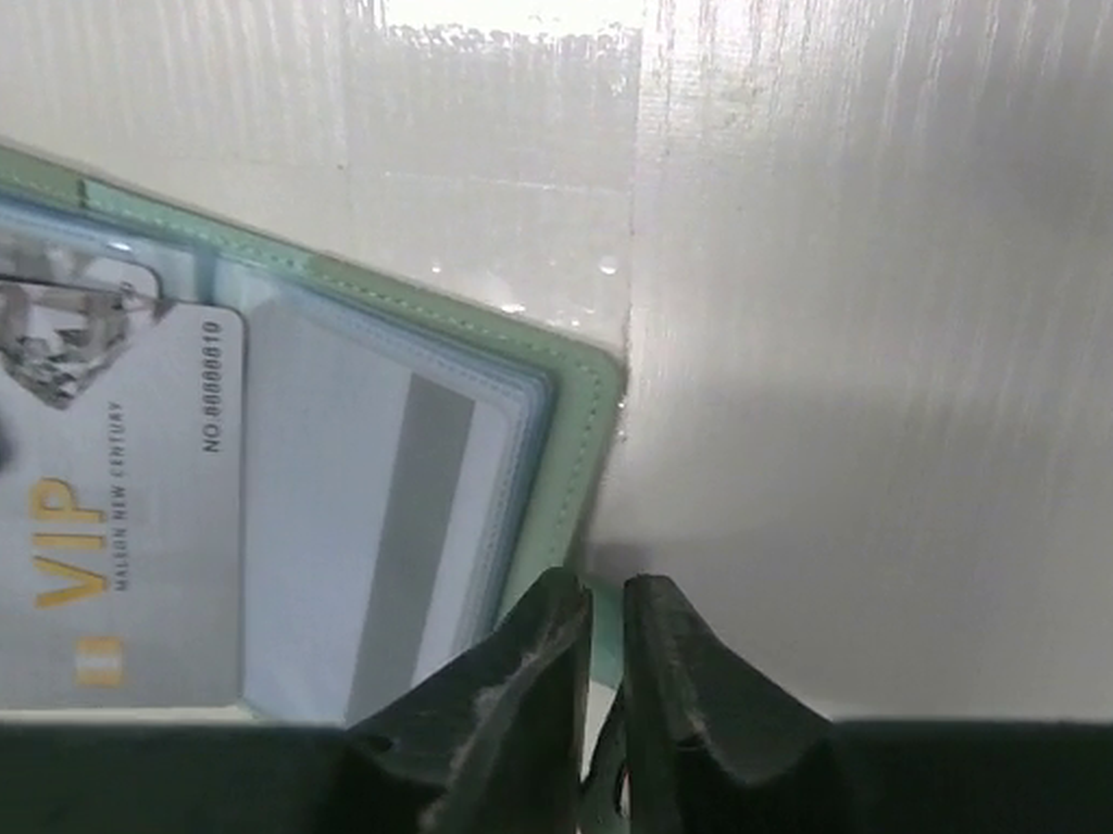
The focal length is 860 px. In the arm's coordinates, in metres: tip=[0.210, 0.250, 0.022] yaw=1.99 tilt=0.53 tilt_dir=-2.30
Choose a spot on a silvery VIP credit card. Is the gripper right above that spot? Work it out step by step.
Silvery VIP credit card: at (85, 570)
Where the gripper would land: (615, 570)
Offset right in the picture ≈ -0.112 m
Offset up in the picture ≈ -0.010 m
Picture right, in the arm's axes = (cos(yaw), sin(yaw)) = (cos(1.99), sin(1.99)) = (-0.407, 0.913)
Picture up, in the arm's axes = (-sin(yaw), cos(yaw)) = (-0.913, -0.407)
Move = offset right × picture right + offset up × picture up = -0.112 × (-0.407, 0.913) + (-0.010) × (-0.913, -0.407) = (0.055, -0.098) m
Goal = tip + move = (0.210, 0.250) + (0.055, -0.098) = (0.265, 0.152) m
Distance to move = √(0.055² + (-0.098)²) = 0.112 m
Lined up (within 0.02 m)? 0.112 ≥ 0.02, so no
